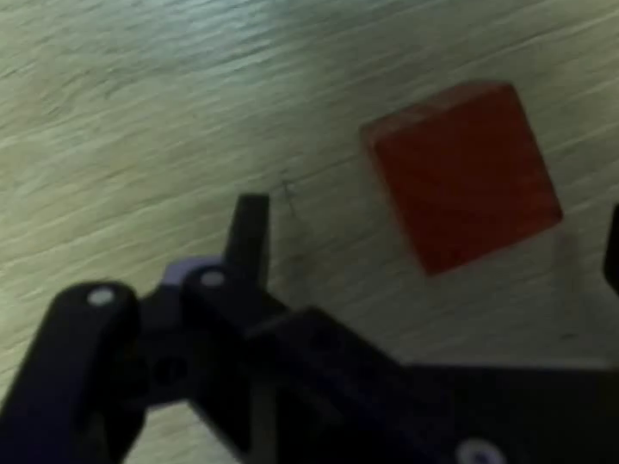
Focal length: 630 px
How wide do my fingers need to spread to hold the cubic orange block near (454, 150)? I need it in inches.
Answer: 1.6 in
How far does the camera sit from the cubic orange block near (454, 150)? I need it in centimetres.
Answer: 17.0 cm
